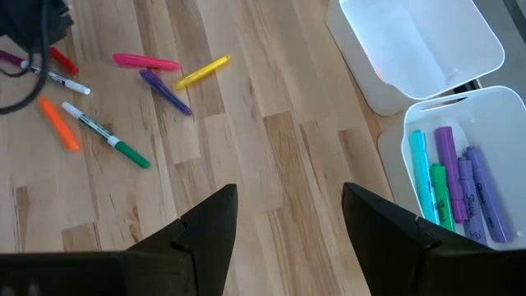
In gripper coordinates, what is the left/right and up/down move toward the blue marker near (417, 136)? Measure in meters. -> The alignment correction needed for the blue marker near (417, 136) in the gripper's own frame is 0.180 meters to the right and 0.049 meters down.
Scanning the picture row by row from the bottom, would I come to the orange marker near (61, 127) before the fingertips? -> No.
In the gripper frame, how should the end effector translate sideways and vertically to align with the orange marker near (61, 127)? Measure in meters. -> Aligning the claw with the orange marker near (61, 127) in the tool frame takes 0.265 meters to the left and 0.034 meters down.
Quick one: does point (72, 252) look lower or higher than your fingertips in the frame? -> Point (72, 252) is lower in the frame.
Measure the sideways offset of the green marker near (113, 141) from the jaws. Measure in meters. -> The side-to-side move that centers the gripper on the green marker near (113, 141) is 0.200 meters to the left.
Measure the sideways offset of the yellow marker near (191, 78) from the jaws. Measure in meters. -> The side-to-side move that centers the gripper on the yellow marker near (191, 78) is 0.111 meters to the left.
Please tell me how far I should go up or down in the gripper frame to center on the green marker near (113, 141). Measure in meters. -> In gripper coordinates, the vertical correction needed to align with the green marker near (113, 141) is 0.050 meters down.
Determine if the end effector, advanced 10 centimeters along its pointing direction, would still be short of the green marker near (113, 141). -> yes
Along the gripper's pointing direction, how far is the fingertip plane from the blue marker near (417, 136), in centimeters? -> The axial distance from the jaws to the blue marker near (417, 136) is 22.6 centimeters.
